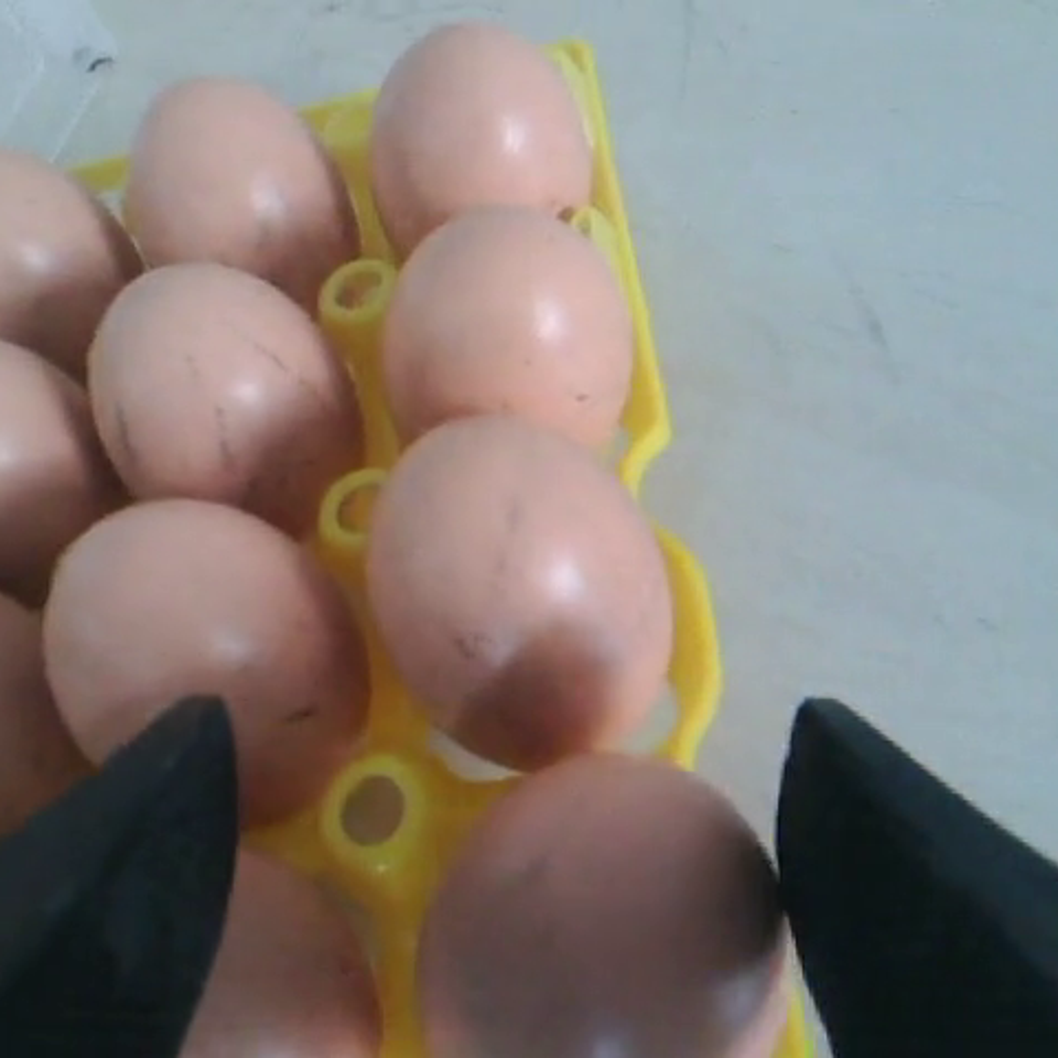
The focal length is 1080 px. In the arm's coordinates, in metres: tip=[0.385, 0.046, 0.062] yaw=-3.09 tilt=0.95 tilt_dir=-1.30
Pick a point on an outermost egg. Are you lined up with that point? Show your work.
Outermost egg: pixel (589, 915)
Where the gripper would land if it went straight down: (517, 776)
Error right in the image ≈ 0.008 m
Error up in the image ≈ -0.015 m
Image right, in the arm's axes = (cos(yaw), sin(yaw)) = (cos(-3.09), sin(-3.09)) = (-0.999, -0.052)
Image up, in the arm's axes = (-sin(yaw), cos(yaw)) = (0.052, -0.999)
Move = error right · image right + error up · image up = 0.008 · (-0.999, -0.052) + (-0.015) · (0.052, -0.999) = (-0.009, 0.015) m
Target = tip + move = (0.385, 0.046) + (-0.009, 0.015) = (0.376, 0.061) m
Length of the move = √((-0.009)² + 0.015²) = 0.017 m
Lined up (within 0.02 m)? 0.017 < 0.02, so yes
